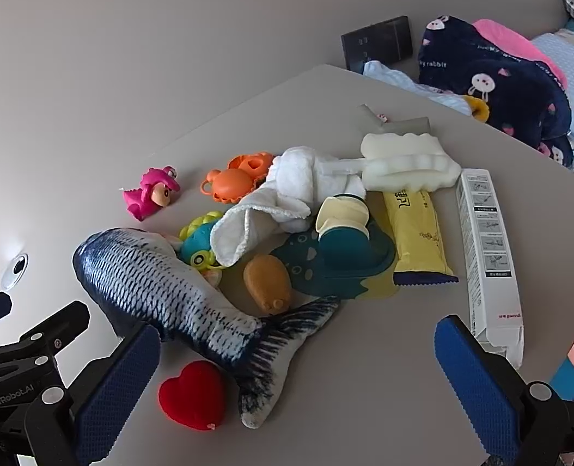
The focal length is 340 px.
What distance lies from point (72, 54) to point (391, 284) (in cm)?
43.1

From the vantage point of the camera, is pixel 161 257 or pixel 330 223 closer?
pixel 330 223

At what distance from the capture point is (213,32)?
0.39 meters

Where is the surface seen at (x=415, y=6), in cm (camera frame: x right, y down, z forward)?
(25.5, -45.3, 52.1)

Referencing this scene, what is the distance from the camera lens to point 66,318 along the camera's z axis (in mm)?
152

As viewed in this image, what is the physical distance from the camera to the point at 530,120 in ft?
1.25

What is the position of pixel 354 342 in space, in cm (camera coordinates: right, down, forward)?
(4.4, 7.2, 20.7)

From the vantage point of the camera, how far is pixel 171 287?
218 millimetres

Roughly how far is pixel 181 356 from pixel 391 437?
0.16 metres

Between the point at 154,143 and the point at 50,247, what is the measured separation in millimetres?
209

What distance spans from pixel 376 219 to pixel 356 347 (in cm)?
10.2

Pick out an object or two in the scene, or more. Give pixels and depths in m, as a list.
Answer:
- long white carton (490, 260): 0.189 m
- teal mat (341, 260): 0.233 m
- yellow wrapper (417, 238): 0.220 m
- plush fish (166, 293): 0.216 m
- red heart (192, 394): 0.185 m

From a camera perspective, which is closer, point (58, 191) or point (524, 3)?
point (58, 191)

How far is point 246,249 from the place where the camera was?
0.22 metres

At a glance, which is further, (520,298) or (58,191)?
(58,191)

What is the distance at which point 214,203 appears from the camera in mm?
333

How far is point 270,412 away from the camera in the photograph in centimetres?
19.0

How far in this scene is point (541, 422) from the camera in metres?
0.05
